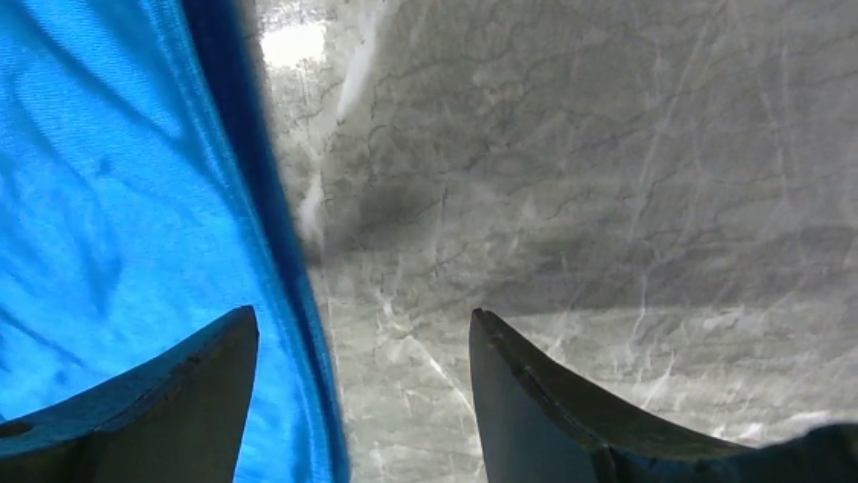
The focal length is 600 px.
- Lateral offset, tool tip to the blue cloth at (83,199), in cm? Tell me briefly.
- Should be 7.4cm to the left.
